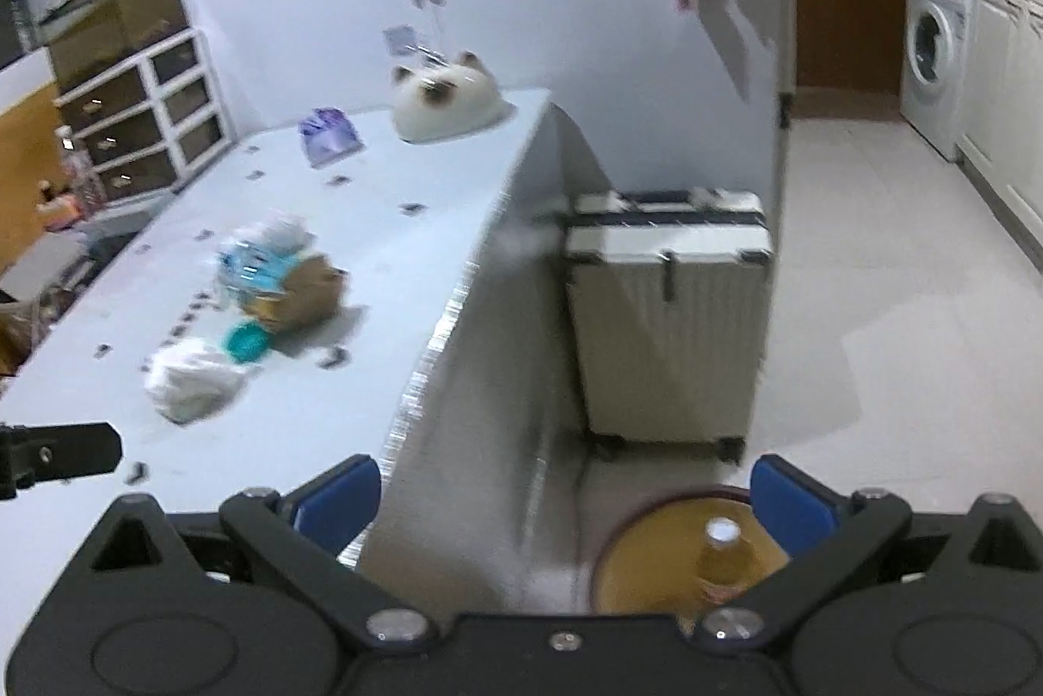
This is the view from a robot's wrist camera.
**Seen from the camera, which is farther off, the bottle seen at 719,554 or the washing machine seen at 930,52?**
washing machine

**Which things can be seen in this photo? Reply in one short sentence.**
There is a white table with crumpled items on it, a cat-head-shaped object, a suitcase, a set of drawers, bottles, a washing machine and a black gripper.

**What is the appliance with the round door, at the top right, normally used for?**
Washing clothes

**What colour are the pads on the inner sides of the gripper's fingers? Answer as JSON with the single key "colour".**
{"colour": "blue"}

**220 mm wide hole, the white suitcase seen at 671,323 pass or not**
No

